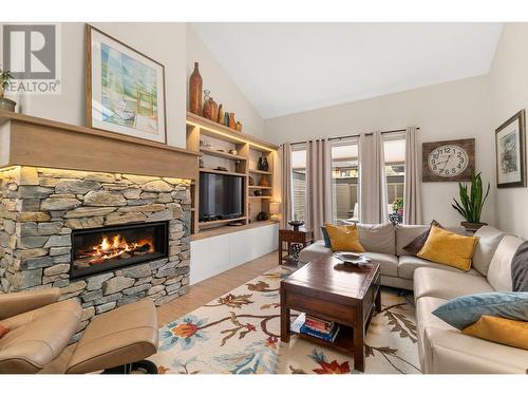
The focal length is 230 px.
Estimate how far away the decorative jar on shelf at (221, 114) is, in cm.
374.6
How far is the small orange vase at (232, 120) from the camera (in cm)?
395.7
